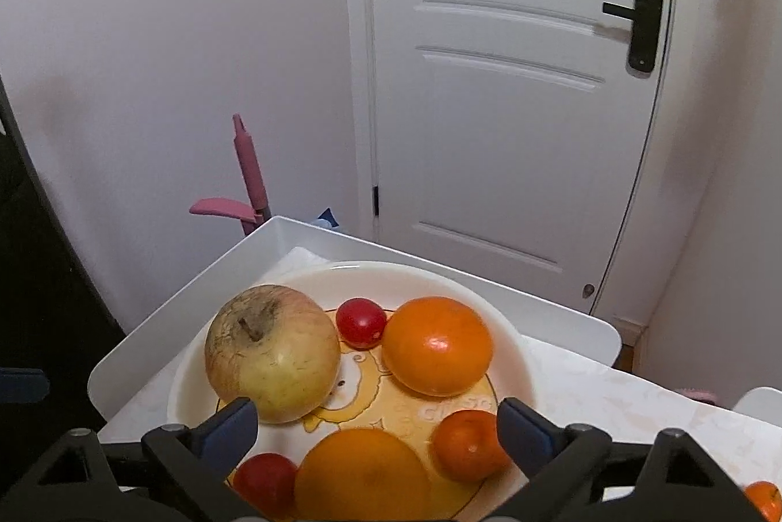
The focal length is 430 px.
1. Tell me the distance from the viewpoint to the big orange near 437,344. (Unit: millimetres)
It's about 214 mm away.
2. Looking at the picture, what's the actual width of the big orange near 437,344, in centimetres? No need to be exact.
It's about 6 cm across.
